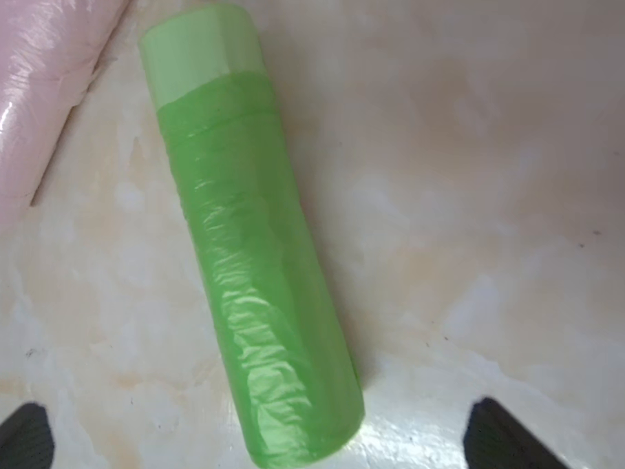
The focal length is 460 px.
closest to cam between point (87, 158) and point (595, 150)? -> point (595, 150)
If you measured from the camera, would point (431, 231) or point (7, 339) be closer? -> point (431, 231)
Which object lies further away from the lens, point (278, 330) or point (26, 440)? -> point (278, 330)
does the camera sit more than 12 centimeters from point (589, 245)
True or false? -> True.
